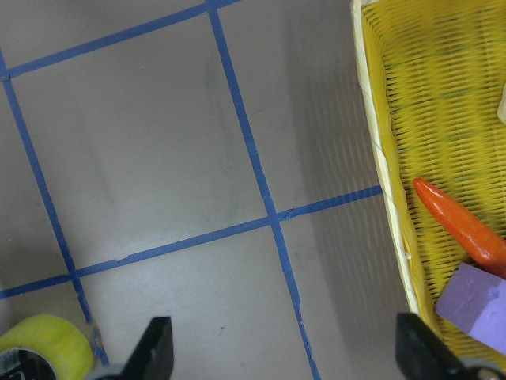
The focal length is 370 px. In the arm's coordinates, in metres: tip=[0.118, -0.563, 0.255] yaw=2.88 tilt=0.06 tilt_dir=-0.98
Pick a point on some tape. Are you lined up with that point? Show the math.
Tape: at (48, 340)
Spot straight below the gripper: (277, 228)
Gap right in the image ≈ -0.251 m
Gap up in the image ≈ -0.116 m
Image right, in the arm's axes = (cos(yaw), sin(yaw)) = (cos(2.88), sin(2.88)) = (-0.966, 0.259)
Image up, in the arm's axes = (-sin(yaw), cos(yaw)) = (-0.259, -0.966)
Move = gap right * image right + gap up * image up = -0.251 * (-0.966, 0.259) + (-0.116) * (-0.259, -0.966) = (0.273, 0.047) m
Target = tip + move = (0.118, -0.563) + (0.273, 0.047) = (0.391, -0.516) m
Distance to move = sqrt(0.273^2 + 0.047^2) = 0.277 m
Lined up (within 0.02 m)? 0.277 >= 0.02, so no
